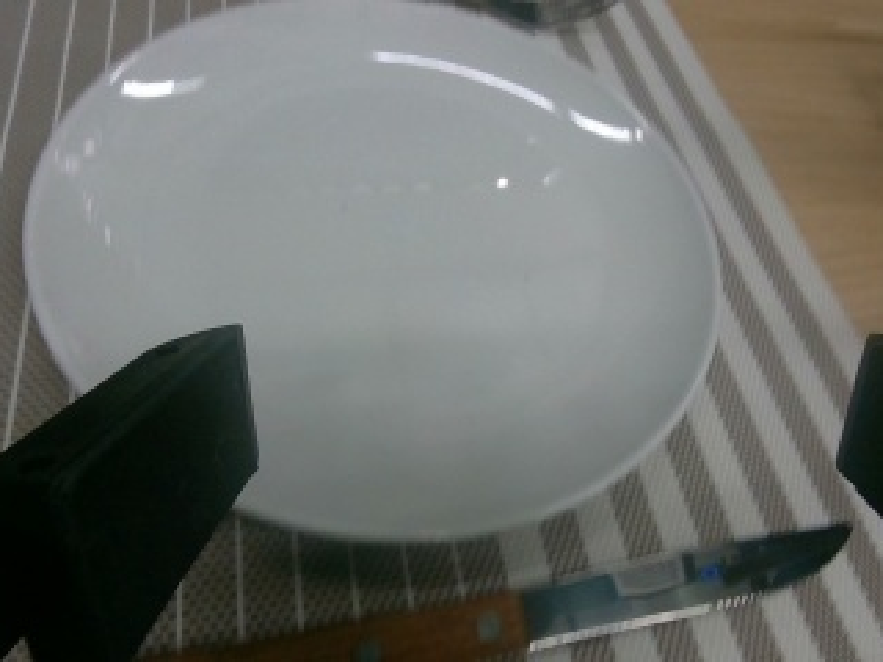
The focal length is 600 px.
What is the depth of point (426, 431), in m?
0.164
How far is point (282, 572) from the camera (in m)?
0.143
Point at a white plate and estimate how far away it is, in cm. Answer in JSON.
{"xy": [346, 175], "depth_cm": 20.6}
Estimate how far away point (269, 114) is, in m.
0.210
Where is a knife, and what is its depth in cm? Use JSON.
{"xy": [682, 586], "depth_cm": 15.8}
